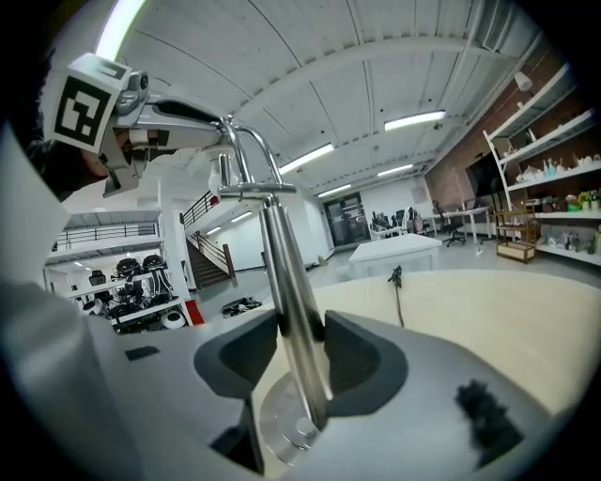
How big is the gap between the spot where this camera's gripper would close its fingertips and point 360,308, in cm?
32.5

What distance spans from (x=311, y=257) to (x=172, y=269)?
13.123 feet

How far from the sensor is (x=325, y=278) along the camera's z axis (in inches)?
136.75

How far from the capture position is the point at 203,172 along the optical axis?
2638 mm

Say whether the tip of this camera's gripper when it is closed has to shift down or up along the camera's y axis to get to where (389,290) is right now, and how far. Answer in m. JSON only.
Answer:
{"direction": "down", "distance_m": 0.094}

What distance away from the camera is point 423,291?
31.4 cm

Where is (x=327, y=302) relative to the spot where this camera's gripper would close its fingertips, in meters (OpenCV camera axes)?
(0.086, 0.143, 0.343)

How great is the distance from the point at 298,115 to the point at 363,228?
4653mm

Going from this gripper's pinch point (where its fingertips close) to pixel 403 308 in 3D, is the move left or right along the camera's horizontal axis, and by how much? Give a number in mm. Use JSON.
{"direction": "right", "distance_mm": 251}

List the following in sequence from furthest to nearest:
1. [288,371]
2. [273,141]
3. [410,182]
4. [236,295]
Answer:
[410,182] > [236,295] > [273,141] > [288,371]

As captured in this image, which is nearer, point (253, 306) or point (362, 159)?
point (253, 306)

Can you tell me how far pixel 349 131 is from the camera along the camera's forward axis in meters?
2.549

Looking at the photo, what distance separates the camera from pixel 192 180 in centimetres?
248.3

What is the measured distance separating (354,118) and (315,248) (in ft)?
12.742

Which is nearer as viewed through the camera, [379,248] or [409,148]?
[379,248]

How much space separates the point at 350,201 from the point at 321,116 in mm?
3908

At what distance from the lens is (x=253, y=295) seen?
3.183 m

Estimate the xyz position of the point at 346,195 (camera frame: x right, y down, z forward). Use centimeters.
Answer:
(176.0, -197.0, 554.9)

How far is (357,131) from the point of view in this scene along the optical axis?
256.4cm

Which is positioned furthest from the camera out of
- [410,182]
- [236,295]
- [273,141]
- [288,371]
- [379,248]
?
[410,182]

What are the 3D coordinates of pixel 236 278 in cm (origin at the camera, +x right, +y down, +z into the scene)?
(-259.9, 135.6, 507.9)

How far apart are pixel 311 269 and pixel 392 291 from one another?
450.7 cm

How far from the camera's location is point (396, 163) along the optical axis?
166.26 inches

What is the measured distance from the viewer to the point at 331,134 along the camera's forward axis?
2.569 metres

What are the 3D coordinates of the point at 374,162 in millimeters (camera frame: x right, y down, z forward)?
(2460, -2804, 4237)

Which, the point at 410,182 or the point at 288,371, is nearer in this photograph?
the point at 288,371

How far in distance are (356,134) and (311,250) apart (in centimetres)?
368.0
